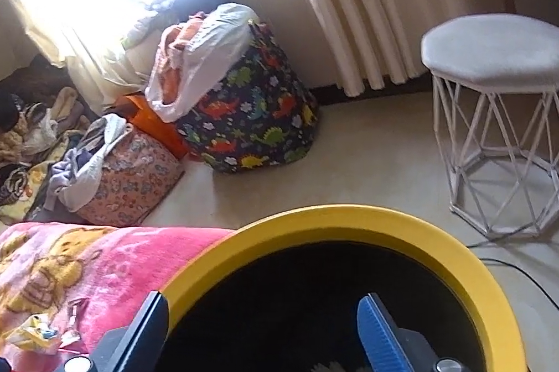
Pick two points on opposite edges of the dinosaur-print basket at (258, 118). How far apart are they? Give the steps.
Real size ≈ 49.8 cm
Opposite edges: (217, 170), (292, 68)
Apparent size = √((292 − 217)² + (170 − 68)²) = 127 px
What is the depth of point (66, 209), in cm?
141.6
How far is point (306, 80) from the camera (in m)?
1.354
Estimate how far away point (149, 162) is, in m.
1.500
